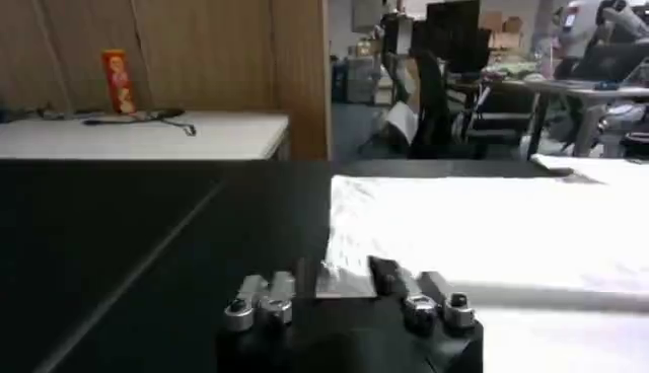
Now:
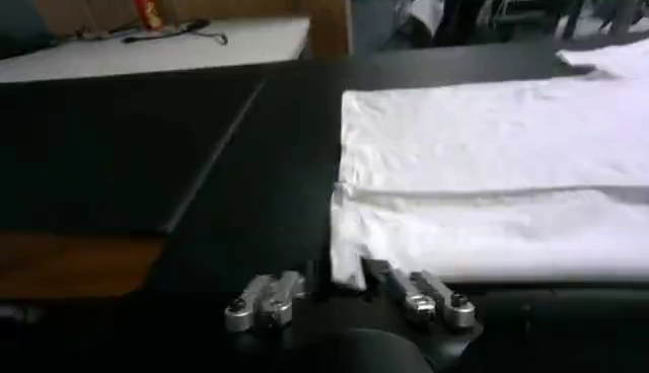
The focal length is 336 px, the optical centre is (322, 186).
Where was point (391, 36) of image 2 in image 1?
[369, 140]
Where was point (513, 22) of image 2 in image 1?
[484, 137]
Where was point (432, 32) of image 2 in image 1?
[409, 139]
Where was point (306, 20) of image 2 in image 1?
[285, 118]
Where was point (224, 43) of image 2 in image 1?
[192, 133]
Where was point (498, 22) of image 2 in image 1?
[470, 136]
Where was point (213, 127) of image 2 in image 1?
[136, 240]
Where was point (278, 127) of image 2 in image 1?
[224, 248]
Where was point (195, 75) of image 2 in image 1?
[144, 167]
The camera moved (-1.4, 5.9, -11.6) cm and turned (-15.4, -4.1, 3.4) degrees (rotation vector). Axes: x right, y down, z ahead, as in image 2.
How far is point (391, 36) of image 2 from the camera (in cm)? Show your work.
Match in image 1: (369, 140)
Lens distortion: small
Corrected for the turn = (369, 140) rotated by (15.4, 4.1, -3.4) degrees = (393, 37)
Parallax in x = 393 − 391 = 2 px, too small to triangulate
Estimated depth ≈ 372.6 cm
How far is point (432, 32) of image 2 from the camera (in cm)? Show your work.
Match in image 1: (409, 139)
Lens distortion: small
Corrected for the turn = (409, 139) rotated by (15.4, 4.1, -3.4) degrees = (438, 32)
Parallax in x = 438 − 432 = 6 px, too small to triangulate
Estimated depth ≈ 319.8 cm
